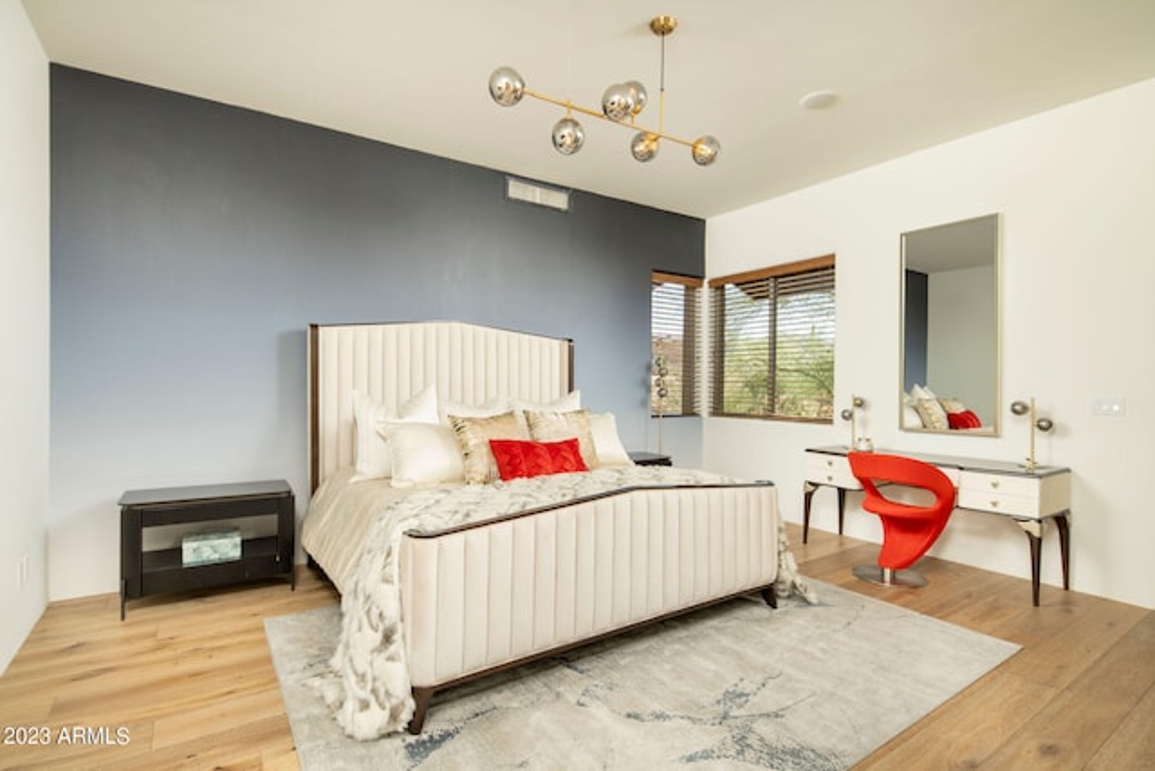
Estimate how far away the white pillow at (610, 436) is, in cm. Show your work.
Endpoints: (604, 412), (616, 466)
Real size ≈ 36.5 cm
Size in the image = √((616 - 604)² + (466 - 412)²) = 55 px
Focal length ≈ 590 px
Distance = focal length × real size / size in the image = 590 × 36.5 / 55 = 391.5 cm
